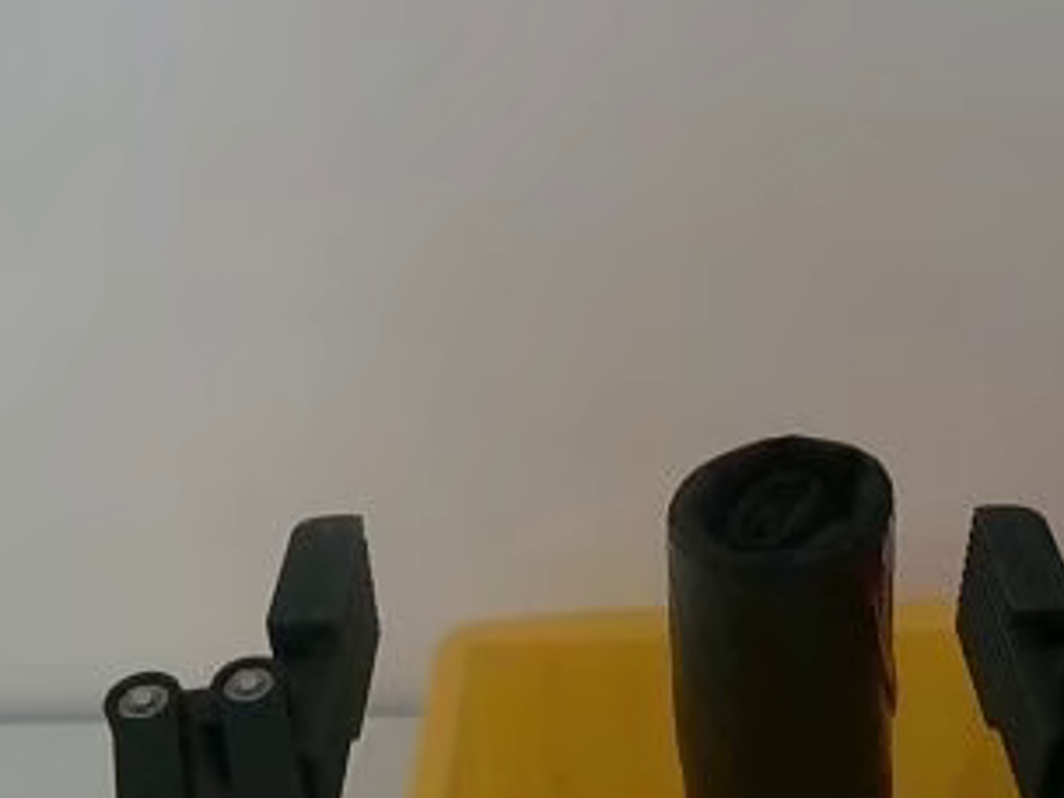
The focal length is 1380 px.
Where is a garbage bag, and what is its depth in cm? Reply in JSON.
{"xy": [792, 652], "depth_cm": 24.9}
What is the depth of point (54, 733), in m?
0.50
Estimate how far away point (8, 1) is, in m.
0.40
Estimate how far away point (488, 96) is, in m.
0.40
